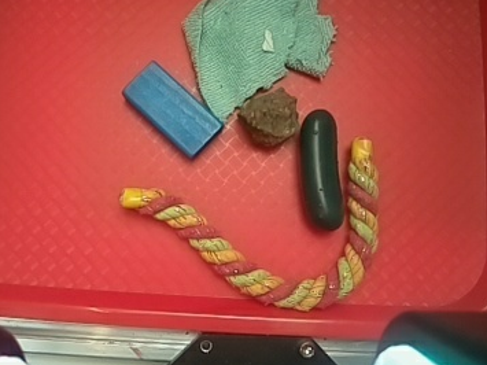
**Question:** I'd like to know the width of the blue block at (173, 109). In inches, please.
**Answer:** 1.2

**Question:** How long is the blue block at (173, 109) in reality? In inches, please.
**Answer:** 2.5

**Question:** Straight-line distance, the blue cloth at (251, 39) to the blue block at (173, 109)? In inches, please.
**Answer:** 2.7

